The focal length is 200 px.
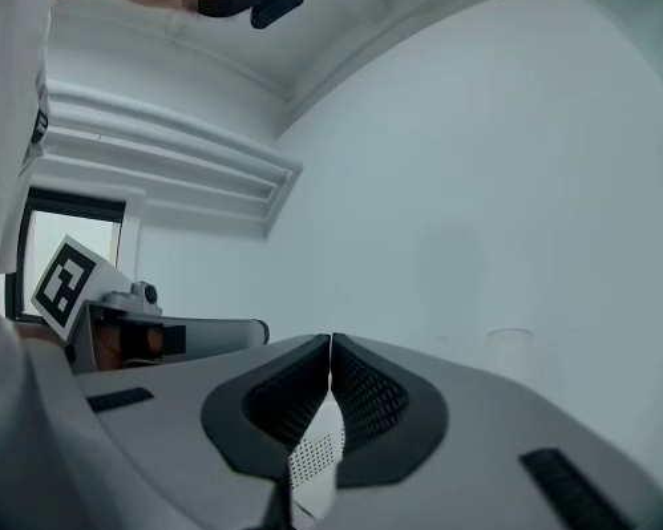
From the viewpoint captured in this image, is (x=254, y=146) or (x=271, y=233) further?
(x=271, y=233)

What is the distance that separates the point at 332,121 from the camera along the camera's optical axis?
106.5 cm

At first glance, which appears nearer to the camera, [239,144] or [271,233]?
[239,144]

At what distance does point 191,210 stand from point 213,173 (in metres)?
0.298

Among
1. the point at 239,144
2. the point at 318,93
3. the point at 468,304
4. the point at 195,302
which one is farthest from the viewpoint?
the point at 318,93

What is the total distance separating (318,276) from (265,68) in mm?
2109

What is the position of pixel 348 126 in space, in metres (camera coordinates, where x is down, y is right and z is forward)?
(-0.780, 0.096, 0.975)

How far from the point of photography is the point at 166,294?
3.567ft

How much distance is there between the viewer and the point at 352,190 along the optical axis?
3.143ft

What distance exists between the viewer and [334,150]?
1052 millimetres

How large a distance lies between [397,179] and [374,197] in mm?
137

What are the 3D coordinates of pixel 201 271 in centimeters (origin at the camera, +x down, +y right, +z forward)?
(6.3, -88.8, 125.0)

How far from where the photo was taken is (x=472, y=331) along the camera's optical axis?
0.591 m

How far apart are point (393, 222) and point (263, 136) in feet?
4.849

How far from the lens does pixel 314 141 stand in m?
1.184

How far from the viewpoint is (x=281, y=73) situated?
58.54 inches

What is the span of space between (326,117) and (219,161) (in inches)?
29.46

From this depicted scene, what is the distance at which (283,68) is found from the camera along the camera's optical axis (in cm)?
143.2

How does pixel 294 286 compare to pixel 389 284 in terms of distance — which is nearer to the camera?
pixel 389 284

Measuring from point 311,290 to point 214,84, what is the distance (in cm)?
189.1

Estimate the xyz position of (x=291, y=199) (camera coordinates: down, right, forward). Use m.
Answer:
(-0.449, -0.280, 1.333)

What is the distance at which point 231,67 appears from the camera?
1233 mm

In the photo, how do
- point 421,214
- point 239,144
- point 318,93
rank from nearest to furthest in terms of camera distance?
point 421,214
point 239,144
point 318,93
